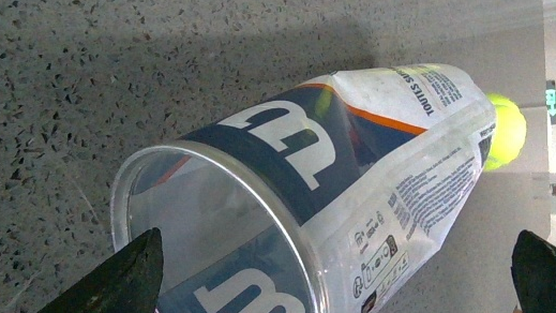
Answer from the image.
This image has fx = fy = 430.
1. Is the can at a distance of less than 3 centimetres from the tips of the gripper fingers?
yes
